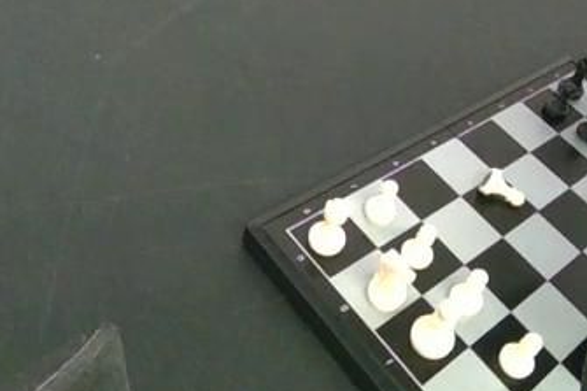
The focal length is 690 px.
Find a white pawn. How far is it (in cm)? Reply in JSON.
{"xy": [325, 237], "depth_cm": 32.8}
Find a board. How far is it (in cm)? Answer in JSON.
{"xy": [563, 255], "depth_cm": 36.2}
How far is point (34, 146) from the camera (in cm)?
34.9
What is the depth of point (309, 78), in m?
0.433
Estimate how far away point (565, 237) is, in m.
0.371
